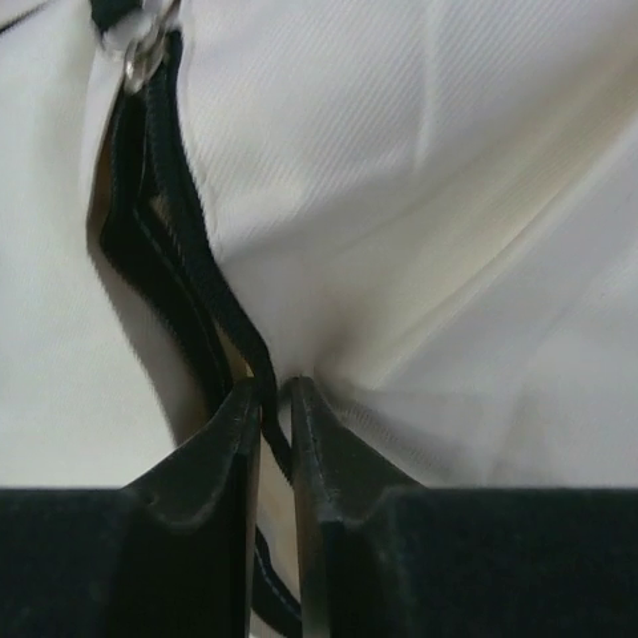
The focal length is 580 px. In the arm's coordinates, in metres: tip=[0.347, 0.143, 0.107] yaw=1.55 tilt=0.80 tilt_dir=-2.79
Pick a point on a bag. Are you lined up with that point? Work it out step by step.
Bag: pixel (464, 206)
Going straight down, the gripper lands at: (275, 387)
Gap right in the image ≈ 0.045 m
Gap up in the image ≈ 0.046 m
Image right, in the arm's axes = (cos(yaw), sin(yaw)) = (cos(1.55), sin(1.55)) = (0.021, 1.000)
Image up, in the arm's axes = (-sin(yaw), cos(yaw)) = (-1.000, 0.021)
Move = gap right * image right + gap up * image up = 0.045 * (0.021, 1.000) + 0.046 * (-1.000, 0.021) = (-0.045, 0.046) m
Goal = tip + move = (0.347, 0.143) + (-0.045, 0.046) = (0.302, 0.189) m
Distance to move = sqrt((-0.045)^2 + 0.046^2) = 0.064 m
Lined up (within 0.02 m)? 0.064 >= 0.02, so no
